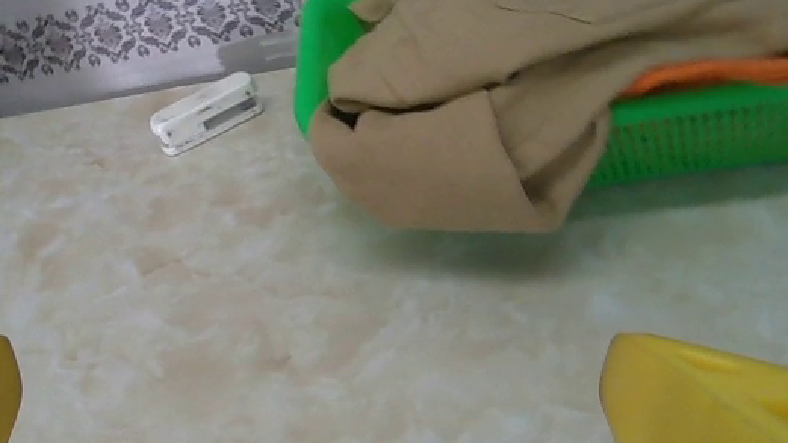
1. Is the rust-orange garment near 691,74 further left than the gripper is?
nope
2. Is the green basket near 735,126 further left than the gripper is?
nope
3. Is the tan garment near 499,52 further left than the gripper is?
nope
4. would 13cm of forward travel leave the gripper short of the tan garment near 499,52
yep
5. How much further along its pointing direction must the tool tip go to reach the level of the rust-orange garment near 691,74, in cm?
about 22.2cm
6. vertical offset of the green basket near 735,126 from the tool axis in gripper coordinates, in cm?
7.3cm down
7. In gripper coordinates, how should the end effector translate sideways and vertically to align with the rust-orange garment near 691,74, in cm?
20.1cm right, 3.0cm down
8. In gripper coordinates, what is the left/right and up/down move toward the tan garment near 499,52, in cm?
10.9cm right, 2.8cm down
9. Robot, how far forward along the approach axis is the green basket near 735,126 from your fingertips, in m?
about 0.251m
